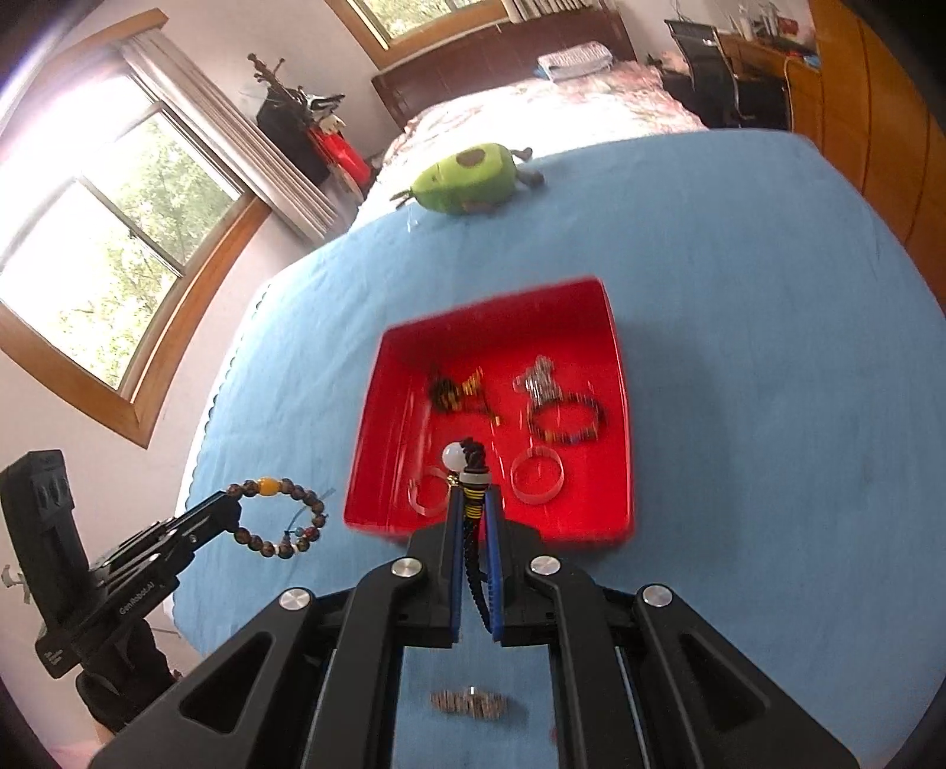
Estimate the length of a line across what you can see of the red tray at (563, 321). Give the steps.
Physical size ~ 26.0 cm
Edge pixels: (363, 410), (628, 410)
Size in pixels = 628 - 363 = 265 px
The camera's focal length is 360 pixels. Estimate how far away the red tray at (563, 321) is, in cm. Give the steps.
Distance from the camera = focal length * physical size / size in pixels = 360 * 26.0 / 265 = 35.3 cm
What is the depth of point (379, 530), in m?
0.286
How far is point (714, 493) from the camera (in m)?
0.243
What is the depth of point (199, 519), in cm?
16.1
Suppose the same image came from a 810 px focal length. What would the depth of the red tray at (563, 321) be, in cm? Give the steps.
Distance from the camera = focal length * physical size / size in pixels = 810 * 26.0 / 265 = 79.5 cm
